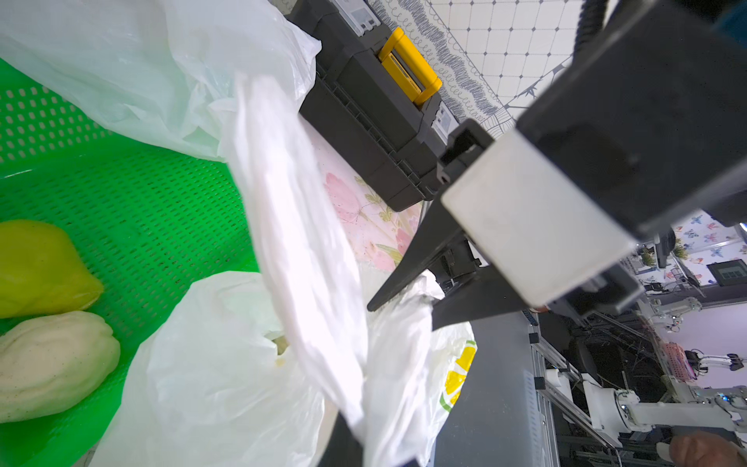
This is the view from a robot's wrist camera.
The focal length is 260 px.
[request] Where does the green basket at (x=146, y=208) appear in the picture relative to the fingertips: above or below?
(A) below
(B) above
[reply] B
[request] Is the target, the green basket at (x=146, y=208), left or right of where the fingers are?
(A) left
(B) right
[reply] A
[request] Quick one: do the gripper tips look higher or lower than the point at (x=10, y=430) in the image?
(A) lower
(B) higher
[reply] B
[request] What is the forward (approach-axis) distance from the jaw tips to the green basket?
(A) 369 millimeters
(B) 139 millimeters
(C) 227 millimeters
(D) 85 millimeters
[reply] C
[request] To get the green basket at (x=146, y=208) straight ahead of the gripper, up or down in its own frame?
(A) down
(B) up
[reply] A
